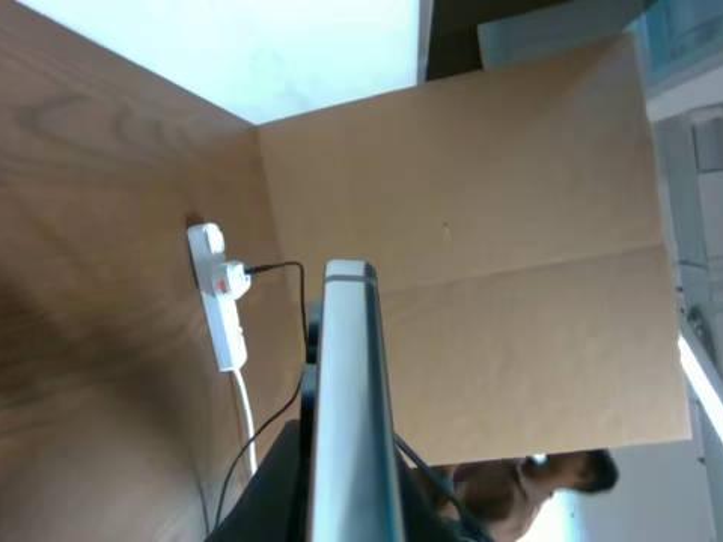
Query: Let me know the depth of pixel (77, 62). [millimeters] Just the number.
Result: 477
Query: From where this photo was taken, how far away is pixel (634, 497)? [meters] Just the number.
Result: 3.332
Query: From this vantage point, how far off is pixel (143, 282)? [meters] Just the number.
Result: 0.529
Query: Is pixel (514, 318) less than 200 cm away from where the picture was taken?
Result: yep
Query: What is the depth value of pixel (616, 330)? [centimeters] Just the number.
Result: 100.2
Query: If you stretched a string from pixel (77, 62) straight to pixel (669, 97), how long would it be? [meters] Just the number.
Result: 2.678
